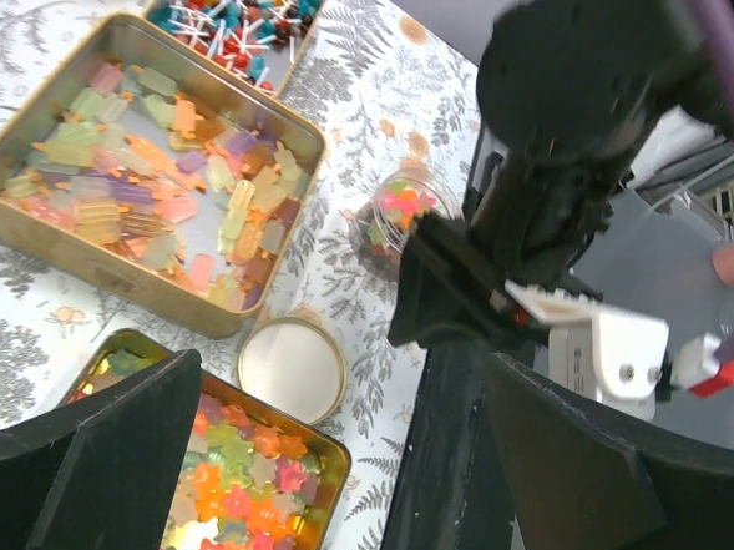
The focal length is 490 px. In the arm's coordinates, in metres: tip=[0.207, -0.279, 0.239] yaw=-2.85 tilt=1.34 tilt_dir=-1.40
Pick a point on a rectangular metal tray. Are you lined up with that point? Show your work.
Rectangular metal tray: at (126, 38)
Spot straight below the gripper: (201, 449)
Error right in the image ≈ -0.102 m
Error up in the image ≈ 0.290 m
Image right, in the arm's axes = (cos(yaw), sin(yaw)) = (cos(-2.85), sin(-2.85)) = (-0.958, -0.287)
Image up, in the arm's axes = (-sin(yaw), cos(yaw)) = (0.287, -0.958)
Move = error right × image right + error up × image up = -0.102 × (-0.958, -0.287) + 0.290 × (0.287, -0.958) = (0.181, -0.249) m
New position = tip + move = (0.207, -0.279) + (0.181, -0.249) = (0.388, -0.528) m
Distance to move = √(0.181² + (-0.249)²) = 0.308 m
Lined up (within 0.02 m)? 0.308 ≥ 0.02, so no
